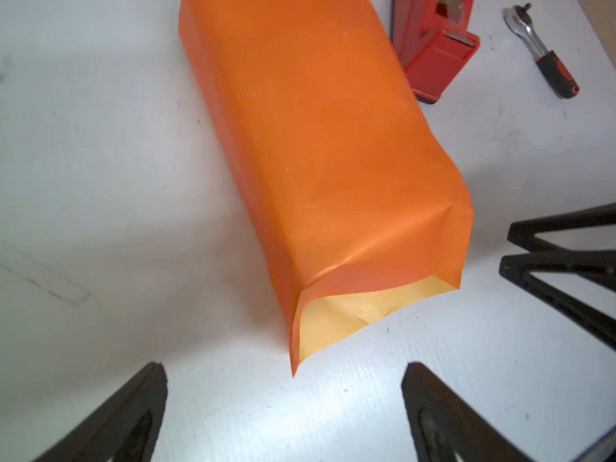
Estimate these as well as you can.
> How distant is point (x=65, y=417) from the paper seen at (x=317, y=160)? Answer in a sentence.
The distance is about 0.22 m.
> How far from the camera would you say the paper seen at (x=317, y=160) is? Answer in a sentence.
The camera is 0.16 m from the paper seen at (x=317, y=160).
> What is the distance between the camera and point (x=560, y=107)? Answer in a sentence.
I'd say 0.39 m.
> Determine the distance from point (x=259, y=361) to point (x=560, y=107). Tell me briefly.
roughly 0.50 m
> Farther one, point (x=65, y=417) or point (x=584, y=189)? Answer in a sentence.
That would be point (x=584, y=189).
